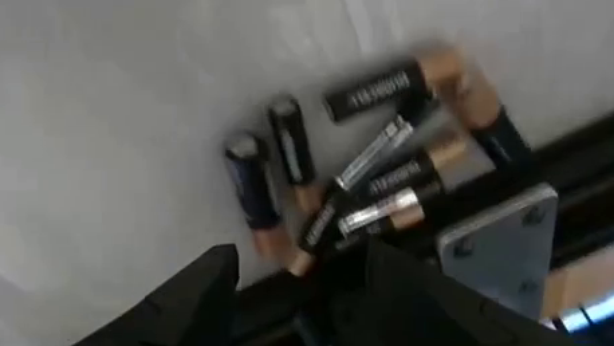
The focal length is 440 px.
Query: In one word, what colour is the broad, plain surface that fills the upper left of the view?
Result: Grey
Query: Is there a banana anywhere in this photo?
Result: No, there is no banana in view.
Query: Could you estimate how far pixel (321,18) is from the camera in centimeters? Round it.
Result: About 13 cm.
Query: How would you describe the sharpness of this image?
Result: Blurry and soft
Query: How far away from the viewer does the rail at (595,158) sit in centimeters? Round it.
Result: About 19 cm.
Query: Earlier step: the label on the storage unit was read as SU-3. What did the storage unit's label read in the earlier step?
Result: The storage unit's label read SU-3.
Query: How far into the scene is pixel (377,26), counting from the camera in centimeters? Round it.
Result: About 14 cm.
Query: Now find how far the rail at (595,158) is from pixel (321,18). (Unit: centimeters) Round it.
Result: About 14 cm.
